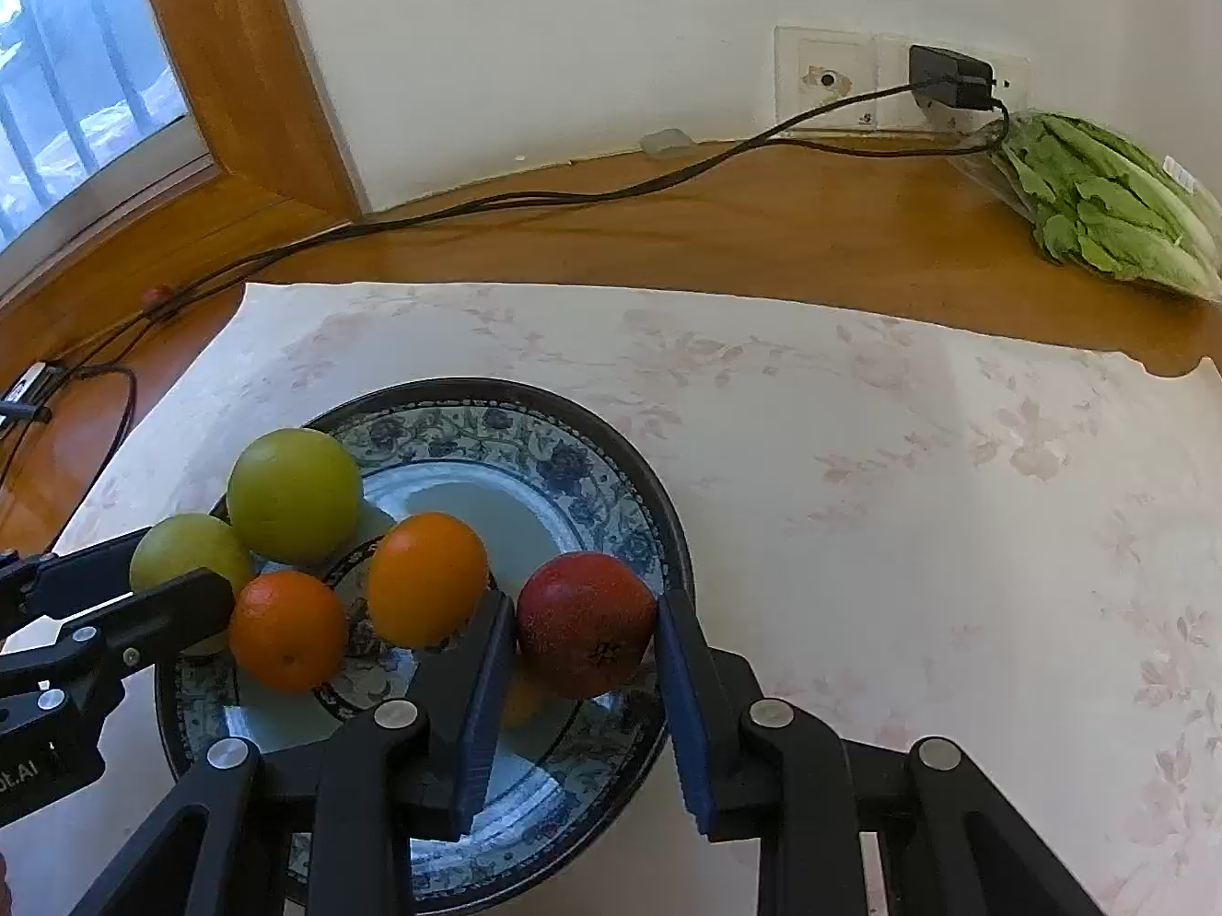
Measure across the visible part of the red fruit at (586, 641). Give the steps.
Actual size ≈ 3.2 cm
Opposite edges: (586, 552), (586, 698)
Size in pixels = 698 - 552 = 146 px
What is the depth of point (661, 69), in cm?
33.7
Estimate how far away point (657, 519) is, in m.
0.153
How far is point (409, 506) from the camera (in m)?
0.185
